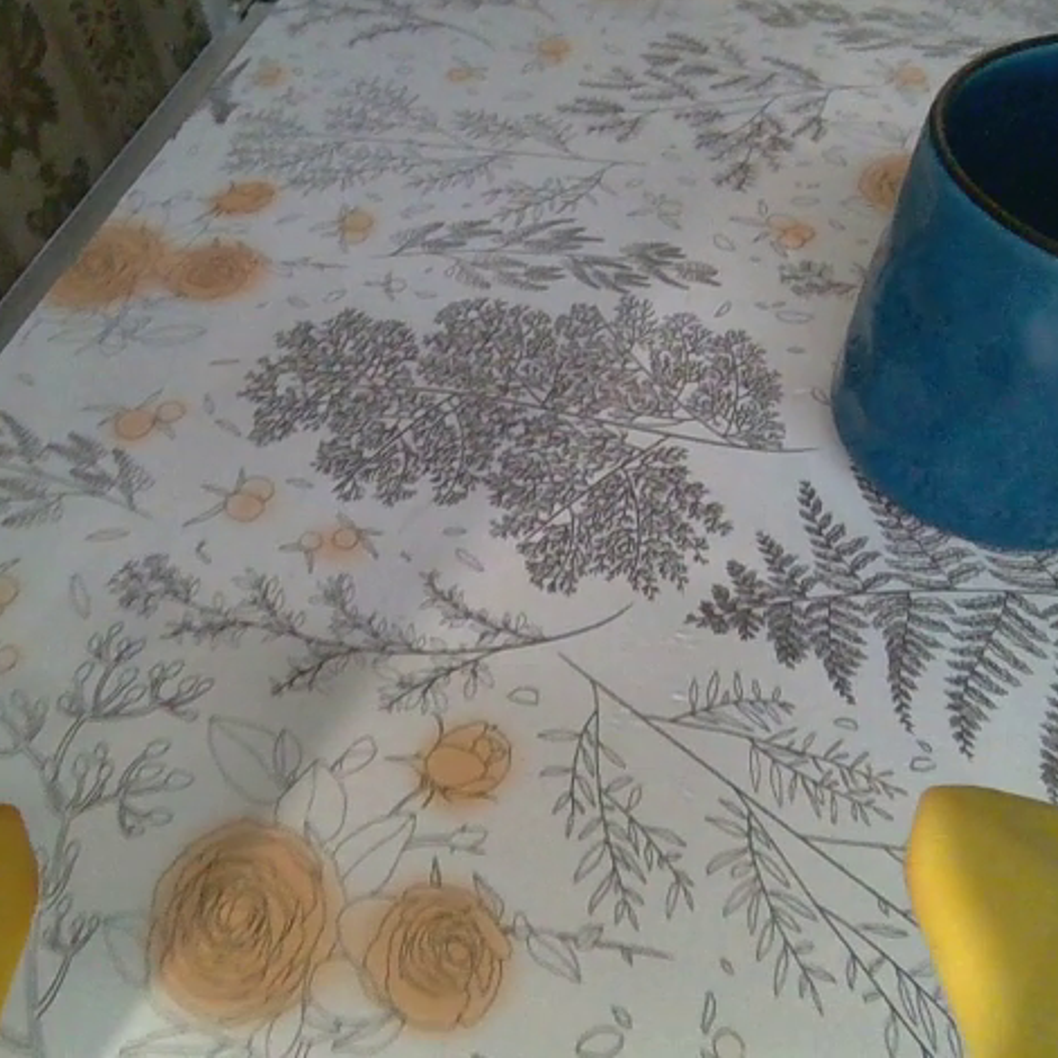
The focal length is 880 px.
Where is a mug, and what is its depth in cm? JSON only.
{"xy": [1000, 365], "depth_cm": 17.5}
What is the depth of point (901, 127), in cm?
31.8
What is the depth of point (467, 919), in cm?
17.7
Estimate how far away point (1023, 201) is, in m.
0.210
